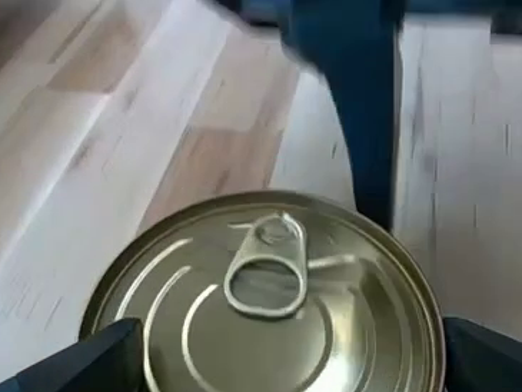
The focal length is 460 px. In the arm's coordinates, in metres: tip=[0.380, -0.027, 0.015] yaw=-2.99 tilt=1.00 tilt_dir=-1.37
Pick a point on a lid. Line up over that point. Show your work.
Lid: pixel (276, 294)
Spot straight below the gripper: (296, 340)
Gap right in the picture ≈ -0.004 m
Gap up in the picture ≈ 0.012 m
Picture right, in the arm's axes = (cos(yaw), sin(yaw)) = (cos(-2.99), sin(-2.99)) = (-0.989, -0.151)
Picture up, in the arm's axes = (-sin(yaw), cos(yaw)) = (0.151, -0.989)
Move = gap right × picture right + gap up × picture up = -0.004 × (-0.989, -0.151) + 0.012 × (0.151, -0.989) = (0.006, -0.011) m
New position = tip + move = (0.380, -0.027) + (0.006, -0.011) = (0.386, -0.038) m
Distance to move = √(0.006² + (-0.011)²) = 0.013 m
Lined up to begin with (within 0.02 m)? 0.013 < 0.02, so yes
